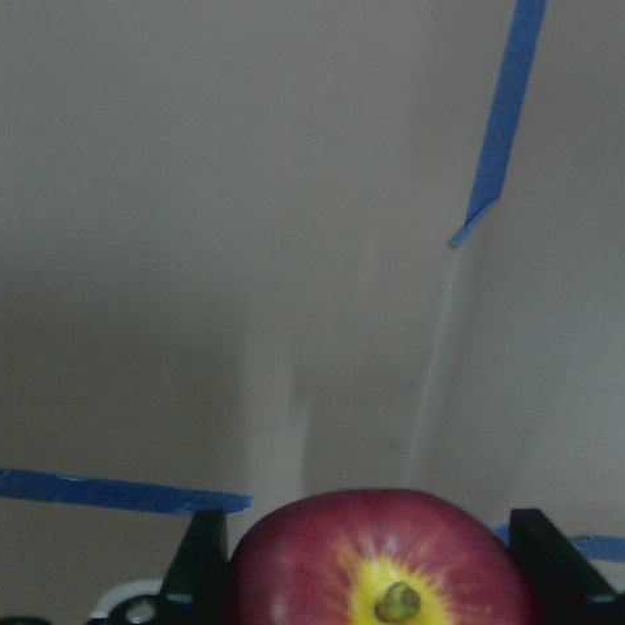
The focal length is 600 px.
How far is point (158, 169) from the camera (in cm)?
18.5
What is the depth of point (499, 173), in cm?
19.7
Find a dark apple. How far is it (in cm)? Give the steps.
Location: (373, 556)
Edges: (232, 557), (509, 557)
Span in the image = 509 - 232 = 277 px
Actual span ≈ 6.8 cm
Depth = focal length × actual span / span in the image = 600 × 6.8 / 277 = 14.7 cm
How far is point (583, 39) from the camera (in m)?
0.193
